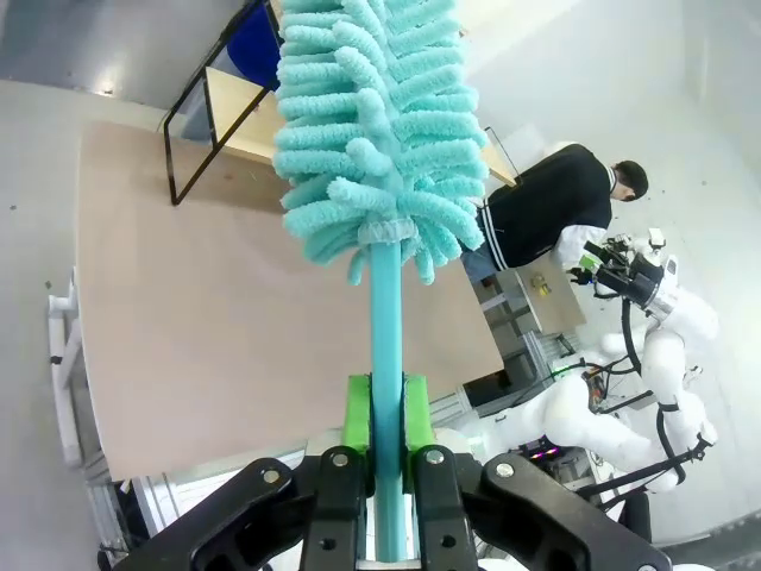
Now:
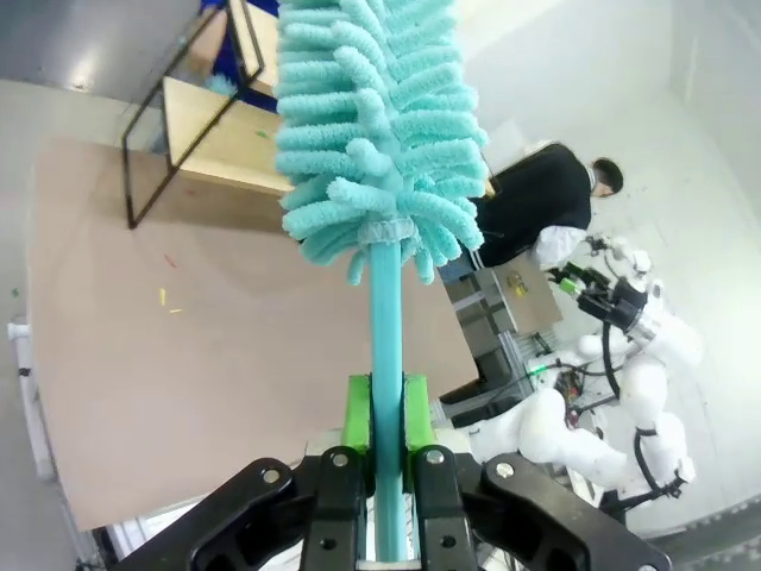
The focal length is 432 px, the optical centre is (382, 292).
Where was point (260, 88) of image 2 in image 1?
hidden
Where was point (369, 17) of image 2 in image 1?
moved
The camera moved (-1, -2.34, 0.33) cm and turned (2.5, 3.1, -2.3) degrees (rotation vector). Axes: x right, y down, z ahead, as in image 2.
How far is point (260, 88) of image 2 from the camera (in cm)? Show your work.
In image 1: hidden, so can't triangulate
Estimated depth ≈ 47.1 cm
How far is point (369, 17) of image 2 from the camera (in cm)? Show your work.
In image 1: it moved, so can't triangulate
Estimated depth ≈ 11.5 cm
